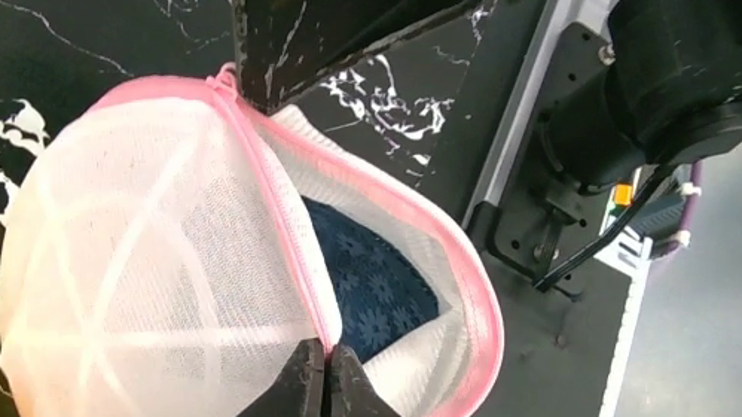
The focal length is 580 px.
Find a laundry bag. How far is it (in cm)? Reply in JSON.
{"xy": [192, 234], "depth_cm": 16.1}
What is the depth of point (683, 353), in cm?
38.9
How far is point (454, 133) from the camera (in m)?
0.38
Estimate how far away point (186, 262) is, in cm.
16.1
